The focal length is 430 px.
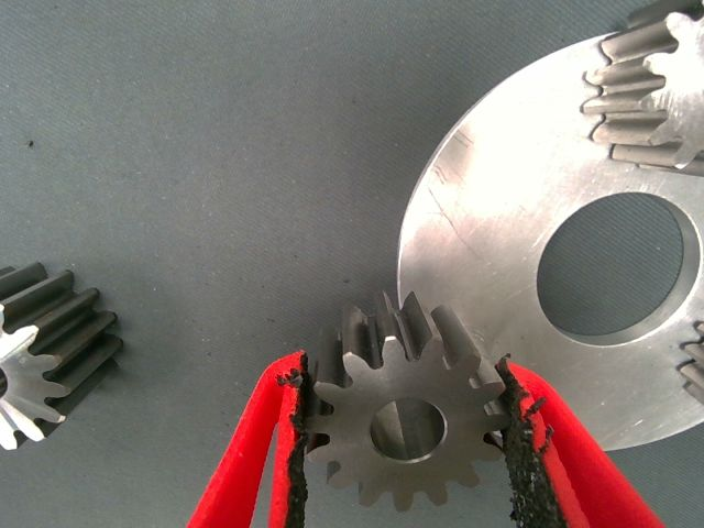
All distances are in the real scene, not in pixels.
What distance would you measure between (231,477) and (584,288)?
0.407 ft

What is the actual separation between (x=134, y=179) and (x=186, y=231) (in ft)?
0.070

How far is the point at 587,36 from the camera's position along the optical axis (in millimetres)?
119

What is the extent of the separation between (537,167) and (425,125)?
0.034 metres

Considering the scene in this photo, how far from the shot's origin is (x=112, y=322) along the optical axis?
0.143 m

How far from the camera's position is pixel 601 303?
14.3 cm

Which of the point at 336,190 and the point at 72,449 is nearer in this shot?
the point at 336,190

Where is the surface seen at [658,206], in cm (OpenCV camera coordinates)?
(9.3, -2.0, 13.2)

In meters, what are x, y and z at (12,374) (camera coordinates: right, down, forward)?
(-0.095, 0.029, 0.117)

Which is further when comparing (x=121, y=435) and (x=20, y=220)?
(x=121, y=435)

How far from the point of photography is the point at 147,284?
14.0 cm

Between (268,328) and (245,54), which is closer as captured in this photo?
(245,54)

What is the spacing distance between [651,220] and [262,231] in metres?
0.123

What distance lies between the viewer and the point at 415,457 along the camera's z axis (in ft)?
0.289

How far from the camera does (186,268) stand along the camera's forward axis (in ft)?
0.455

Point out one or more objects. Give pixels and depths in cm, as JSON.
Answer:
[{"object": "small gear", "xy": [363, 424], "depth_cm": 8.3}, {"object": "round plate", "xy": [484, 253], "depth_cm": 13.1}]

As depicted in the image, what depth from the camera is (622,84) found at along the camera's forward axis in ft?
0.344

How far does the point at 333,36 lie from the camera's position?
0.119m
